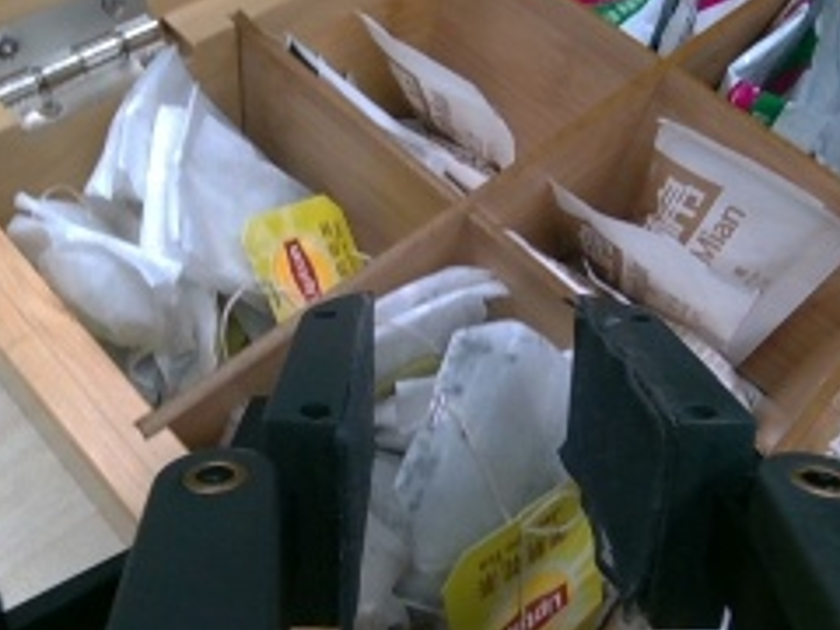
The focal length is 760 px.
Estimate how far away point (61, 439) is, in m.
0.127
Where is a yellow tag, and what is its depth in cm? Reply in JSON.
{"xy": [295, 236], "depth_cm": 15.2}
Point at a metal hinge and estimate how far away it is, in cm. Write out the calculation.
Position in the image: (61, 54)
Opposite edges: (52, 8), (89, 99)
Span in pixels = sqrt((89 - 52)**2 + (99 - 8)**2) = 98 px
Actual span ~ 1.9 cm
Depth = focal length * actual span / span in pixels = 760 * 1.9 / 98 = 14.7 cm
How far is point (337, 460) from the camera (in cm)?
7.1
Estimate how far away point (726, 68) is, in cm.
17.9
